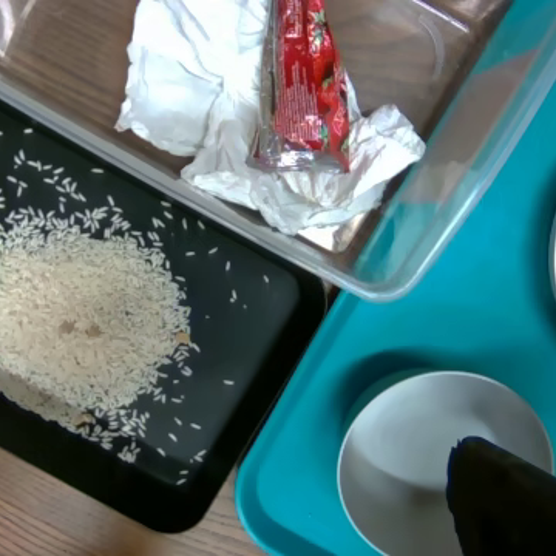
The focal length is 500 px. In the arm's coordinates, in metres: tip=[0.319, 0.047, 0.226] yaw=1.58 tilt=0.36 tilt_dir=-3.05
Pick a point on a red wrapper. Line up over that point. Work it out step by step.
Red wrapper: pixel (305, 128)
Spot straight below the gripper: (222, 298)
Gap right in the picture ≈ 0.042 m
Gap up in the picture ≈ 0.096 m
Picture right, in the arm's axes = (cos(yaw), sin(yaw)) = (cos(1.58), sin(1.58)) = (-0.009, 1.000)
Picture up, in the arm's axes = (-sin(yaw), cos(yaw)) = (-1.000, -0.009)
Move = gap right × picture right + gap up × picture up = 0.042 × (-0.009, 1.000) + 0.096 × (-1.000, -0.009) = (-0.096, 0.041) m
Target = tip + move = (0.319, 0.047) + (-0.096, 0.041) = (0.223, 0.088) m
Length of the move = √((-0.096)² + 0.041²) = 0.104 m
Lined up before moving (within 0.02 m)? 0.104 ≥ 0.02, so no
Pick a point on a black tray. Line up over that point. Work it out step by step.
Black tray: pixel (145, 496)
Spot straight below the gripper: (222, 298)
Gap right in the picture ≈ -0.049 m
Gap up in the picture ≈ -0.133 m
Picture right, in the arm's axes = (cos(yaw), sin(yaw)) = (cos(1.58), sin(1.58)) = (-0.009, 1.000)
Picture up, in the arm's axes = (-sin(yaw), cos(yaw)) = (-1.000, -0.009)
Move = gap right × picture right + gap up × picture up = -0.049 × (-0.009, 1.000) + (-0.133) × (-1.000, -0.009) = (0.133, -0.048) m
Target = tip + move = (0.319, 0.047) + (0.133, -0.048) = (0.452, -0.001) m
Length of the move = √(0.133² + (-0.048)²) = 0.141 m
Lined up before moving (within 0.02 m)? 0.141 ≥ 0.02, so no
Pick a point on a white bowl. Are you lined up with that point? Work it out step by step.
White bowl: pixel (434, 408)
Spot straight below the gripper: (222, 298)
Gap right in the picture ≈ 0.138 m
Gap up in the picture ≈ -0.069 m
Picture right, in the arm's axes = (cos(yaw), sin(yaw)) = (cos(1.58), sin(1.58)) = (-0.009, 1.000)
Picture up, in the arm's axes = (-sin(yaw), cos(yaw)) = (-1.000, -0.009)
Move = gap right × picture right + gap up × picture up = 0.138 × (-0.009, 1.000) + (-0.069) × (-1.000, -0.009) = (0.068, 0.139) m
Target = tip + move = (0.319, 0.047) + (0.068, 0.139) = (0.387, 0.186) m
Length of the move = √(0.068² + 0.139²) = 0.155 m
Lined up (within 0.02 m)? 0.155 ≥ 0.02, so no
